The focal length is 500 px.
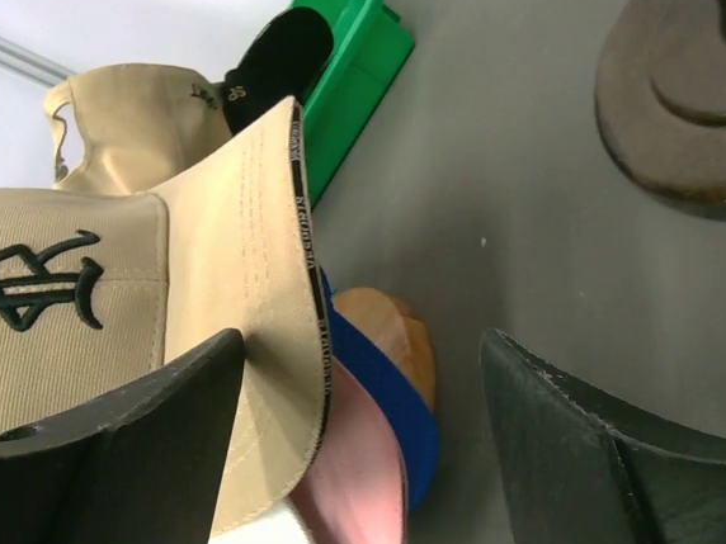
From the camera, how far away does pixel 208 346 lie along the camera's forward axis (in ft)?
0.41

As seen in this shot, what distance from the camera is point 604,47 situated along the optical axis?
0.816 ft

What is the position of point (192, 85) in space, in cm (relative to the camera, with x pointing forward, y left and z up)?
(40.6, 13.9, 15.2)

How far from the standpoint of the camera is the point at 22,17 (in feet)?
2.33

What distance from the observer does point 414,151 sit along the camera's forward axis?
39.7 cm

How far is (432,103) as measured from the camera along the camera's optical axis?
399mm

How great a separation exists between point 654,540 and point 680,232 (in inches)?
7.31

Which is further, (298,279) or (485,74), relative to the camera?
(485,74)

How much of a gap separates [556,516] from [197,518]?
7.5cm

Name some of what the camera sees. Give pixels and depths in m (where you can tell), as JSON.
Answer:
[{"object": "pink cap", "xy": [349, 477], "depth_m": 0.167}, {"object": "blue cap", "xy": [381, 389]}]

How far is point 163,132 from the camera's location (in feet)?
1.26

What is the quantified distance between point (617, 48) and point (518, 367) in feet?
0.67

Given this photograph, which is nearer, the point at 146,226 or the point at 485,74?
the point at 146,226

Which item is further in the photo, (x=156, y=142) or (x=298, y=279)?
(x=156, y=142)

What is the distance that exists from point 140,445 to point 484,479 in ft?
0.69

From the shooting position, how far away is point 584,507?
78 mm

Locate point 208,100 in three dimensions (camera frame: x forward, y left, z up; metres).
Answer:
(0.424, 0.131, 0.146)

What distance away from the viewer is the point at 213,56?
73.7cm
